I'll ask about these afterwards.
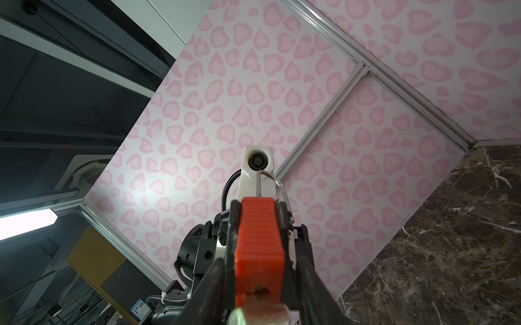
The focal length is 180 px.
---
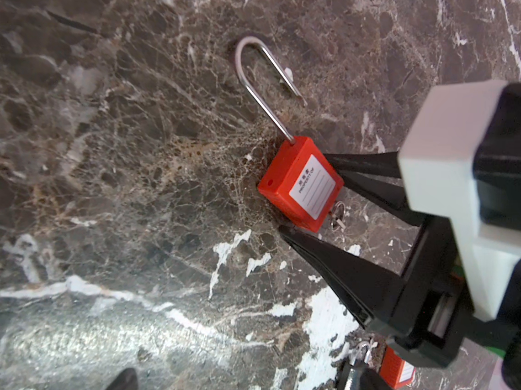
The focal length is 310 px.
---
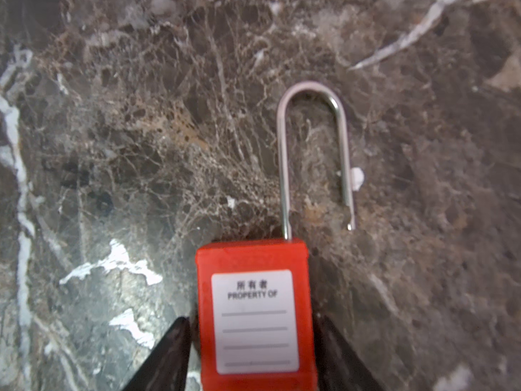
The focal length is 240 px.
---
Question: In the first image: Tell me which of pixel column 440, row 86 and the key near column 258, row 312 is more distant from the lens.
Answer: Pixel column 440, row 86

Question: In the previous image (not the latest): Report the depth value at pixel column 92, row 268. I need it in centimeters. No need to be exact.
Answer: 14 cm

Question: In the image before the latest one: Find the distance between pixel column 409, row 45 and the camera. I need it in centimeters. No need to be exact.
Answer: 26 cm

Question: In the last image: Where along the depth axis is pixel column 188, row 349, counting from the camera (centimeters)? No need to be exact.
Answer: 9 cm

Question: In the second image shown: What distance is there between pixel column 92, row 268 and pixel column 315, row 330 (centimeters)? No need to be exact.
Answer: 18 cm

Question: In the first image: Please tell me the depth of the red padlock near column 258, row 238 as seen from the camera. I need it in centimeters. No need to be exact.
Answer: 8 cm

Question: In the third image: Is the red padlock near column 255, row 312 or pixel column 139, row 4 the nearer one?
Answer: The red padlock near column 255, row 312

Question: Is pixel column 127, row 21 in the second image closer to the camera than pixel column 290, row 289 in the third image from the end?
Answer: No

